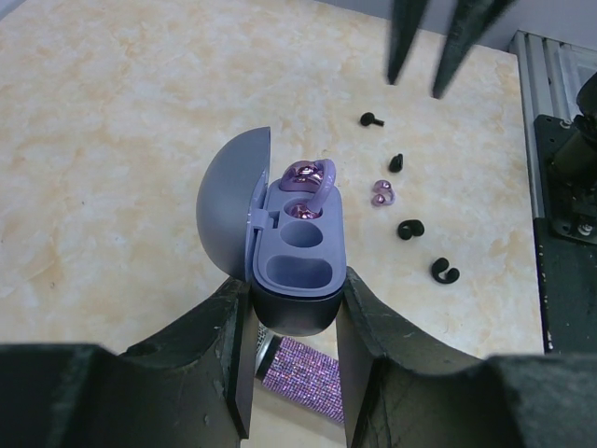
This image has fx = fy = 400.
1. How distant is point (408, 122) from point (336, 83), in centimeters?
~10.9 cm
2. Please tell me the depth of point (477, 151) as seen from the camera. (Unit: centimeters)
~50.2 cm
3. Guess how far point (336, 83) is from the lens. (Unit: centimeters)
~53.7 cm
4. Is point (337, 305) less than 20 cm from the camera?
yes
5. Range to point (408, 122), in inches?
~20.2 in
